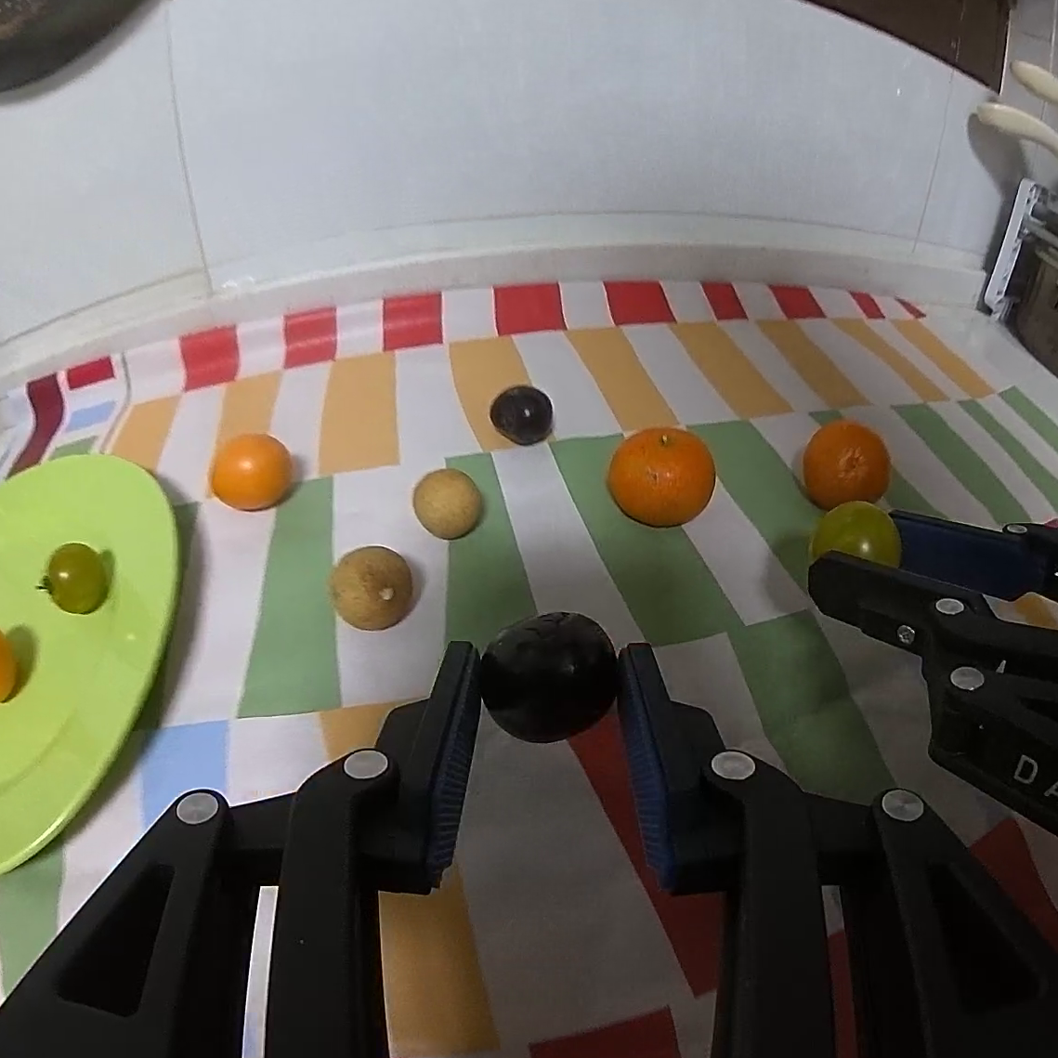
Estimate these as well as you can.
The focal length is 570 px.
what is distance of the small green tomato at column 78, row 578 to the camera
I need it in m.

0.165 m, roughly.

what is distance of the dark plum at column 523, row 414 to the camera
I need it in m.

0.249 m, roughly.

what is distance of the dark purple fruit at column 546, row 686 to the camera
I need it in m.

0.110 m, roughly.

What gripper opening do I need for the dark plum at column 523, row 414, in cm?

2.8 cm, roughly.

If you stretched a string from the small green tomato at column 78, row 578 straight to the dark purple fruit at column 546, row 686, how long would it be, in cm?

That's roughly 19.0 cm.

